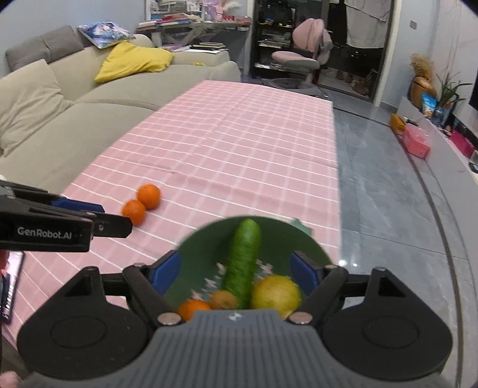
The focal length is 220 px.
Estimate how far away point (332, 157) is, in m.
0.528
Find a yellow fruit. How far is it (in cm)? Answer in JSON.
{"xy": [276, 293], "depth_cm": 22.5}
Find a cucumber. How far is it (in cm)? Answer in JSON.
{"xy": [243, 256], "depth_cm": 24.8}
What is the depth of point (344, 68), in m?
2.804
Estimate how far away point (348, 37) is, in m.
2.201
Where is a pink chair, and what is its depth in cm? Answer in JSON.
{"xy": [306, 35], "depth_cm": 163.1}
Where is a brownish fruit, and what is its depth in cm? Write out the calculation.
Position in the image: (224, 298)
Endpoints: (209, 299), (237, 299)
Apparent size = 237 − 209 = 28 px
Real size ≈ 2.8 cm
Depth = focal length × real size ÷ apparent size = 220 × 2.8 ÷ 28 = 22.0 cm
